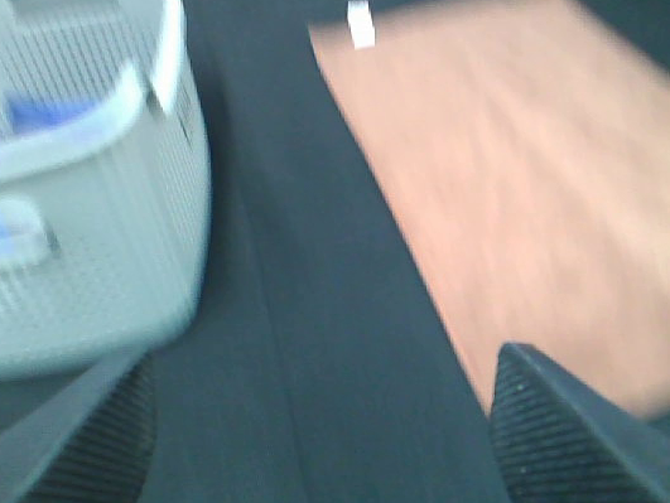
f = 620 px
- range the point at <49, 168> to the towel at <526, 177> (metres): 0.402
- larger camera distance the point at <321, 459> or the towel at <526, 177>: towel at <526, 177>
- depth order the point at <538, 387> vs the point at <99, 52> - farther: point at <99, 52>
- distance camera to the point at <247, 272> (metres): 0.529
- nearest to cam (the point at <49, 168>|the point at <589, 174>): point at <49, 168>
